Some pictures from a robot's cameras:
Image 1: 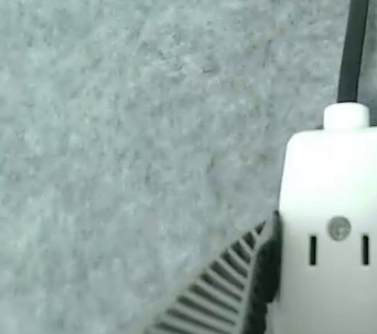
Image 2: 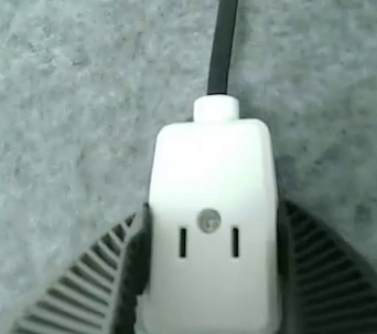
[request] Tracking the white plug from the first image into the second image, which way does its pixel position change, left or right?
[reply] Left
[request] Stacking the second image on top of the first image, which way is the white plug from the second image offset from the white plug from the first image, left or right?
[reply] Left
